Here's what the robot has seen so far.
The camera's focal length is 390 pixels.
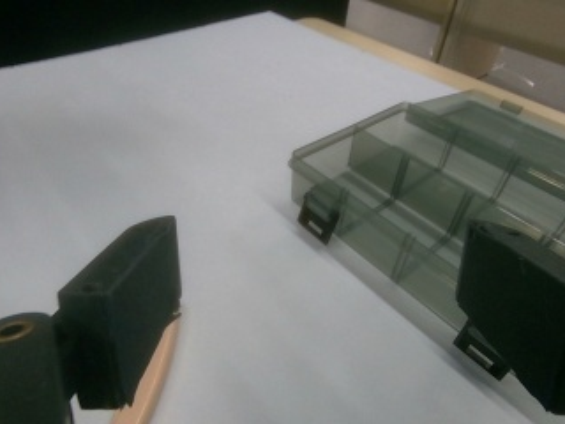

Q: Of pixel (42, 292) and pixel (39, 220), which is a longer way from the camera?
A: pixel (39, 220)
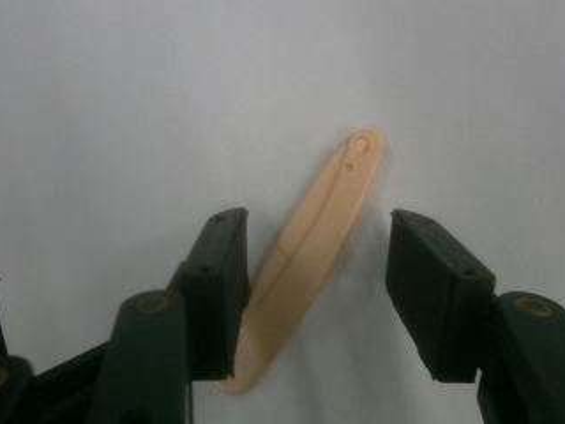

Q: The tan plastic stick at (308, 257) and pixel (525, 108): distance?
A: about 3.2 inches
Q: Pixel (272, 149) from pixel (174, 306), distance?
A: about 2.5 inches
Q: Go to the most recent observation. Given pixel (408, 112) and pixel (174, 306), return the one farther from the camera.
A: pixel (408, 112)
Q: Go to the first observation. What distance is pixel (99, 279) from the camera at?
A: about 2.3 inches
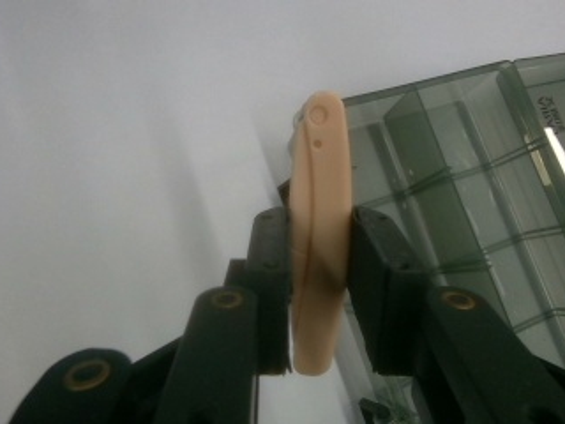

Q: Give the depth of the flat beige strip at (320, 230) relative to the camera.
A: about 3.3 inches
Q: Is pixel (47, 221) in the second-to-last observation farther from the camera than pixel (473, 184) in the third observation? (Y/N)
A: N
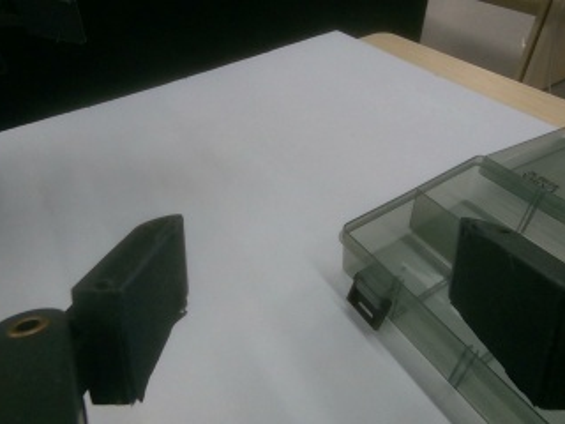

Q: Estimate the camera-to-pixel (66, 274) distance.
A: about 10.9 inches
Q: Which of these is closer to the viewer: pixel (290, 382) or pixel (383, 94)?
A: pixel (290, 382)
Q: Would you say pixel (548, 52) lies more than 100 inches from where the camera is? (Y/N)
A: N
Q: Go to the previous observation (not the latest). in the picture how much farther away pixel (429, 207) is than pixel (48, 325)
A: about 1.3 inches
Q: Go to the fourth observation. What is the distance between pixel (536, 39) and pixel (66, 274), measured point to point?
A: about 66.2 inches
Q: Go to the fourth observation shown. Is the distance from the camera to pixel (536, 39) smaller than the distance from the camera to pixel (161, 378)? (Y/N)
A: N
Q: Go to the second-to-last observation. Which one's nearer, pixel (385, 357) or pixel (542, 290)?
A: pixel (385, 357)
